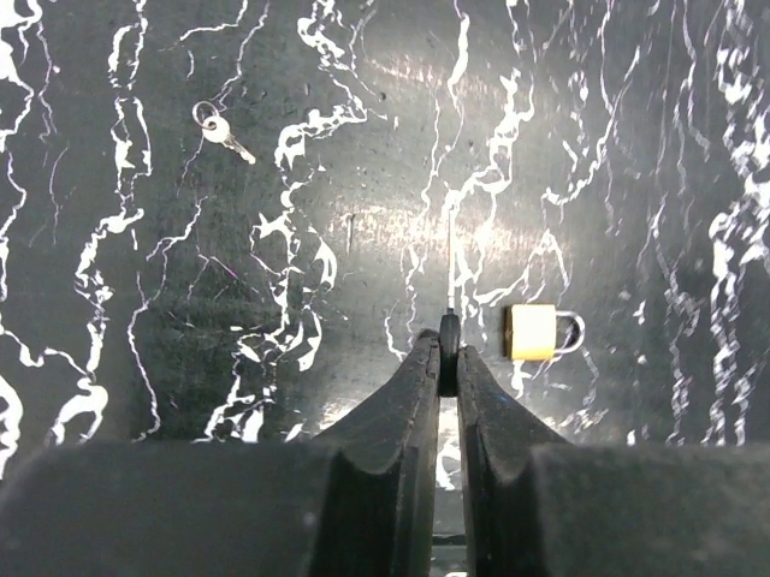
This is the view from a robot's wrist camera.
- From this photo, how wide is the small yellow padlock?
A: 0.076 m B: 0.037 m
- B
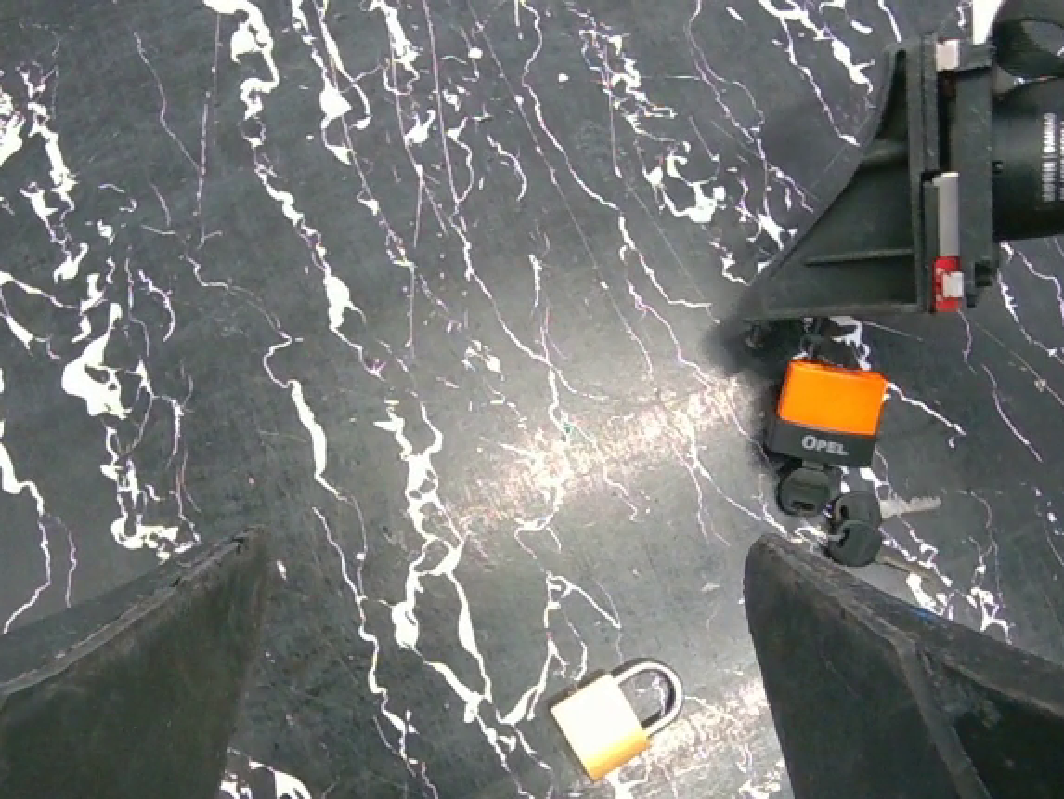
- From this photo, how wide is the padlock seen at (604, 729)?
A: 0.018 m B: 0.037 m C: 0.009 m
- B
